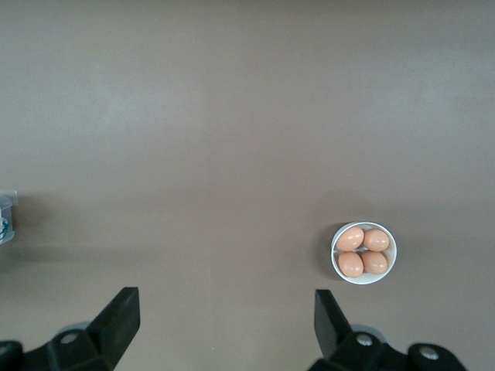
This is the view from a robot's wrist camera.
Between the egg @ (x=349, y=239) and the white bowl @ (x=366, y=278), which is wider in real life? The white bowl.
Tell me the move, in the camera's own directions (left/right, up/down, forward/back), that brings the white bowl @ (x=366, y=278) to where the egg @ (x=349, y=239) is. 0.036 m to the left / 0.074 m up / 0.012 m back.
